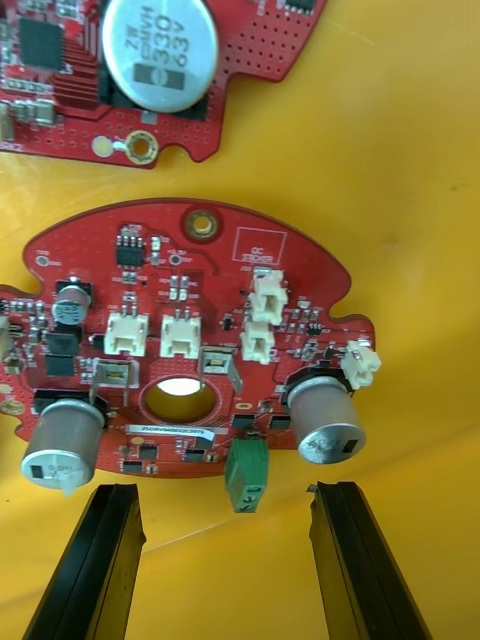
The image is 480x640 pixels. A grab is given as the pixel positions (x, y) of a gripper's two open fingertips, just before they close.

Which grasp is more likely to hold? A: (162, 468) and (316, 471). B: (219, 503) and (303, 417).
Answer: A

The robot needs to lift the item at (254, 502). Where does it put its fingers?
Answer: [[191, 456], [290, 468]]

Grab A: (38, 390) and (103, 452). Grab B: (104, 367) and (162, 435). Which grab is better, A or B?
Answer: A

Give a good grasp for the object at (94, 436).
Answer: [[21, 380], [118, 458]]

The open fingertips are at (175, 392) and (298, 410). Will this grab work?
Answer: No

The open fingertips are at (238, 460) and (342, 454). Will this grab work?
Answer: No

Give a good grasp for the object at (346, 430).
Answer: [[254, 377], [392, 395]]

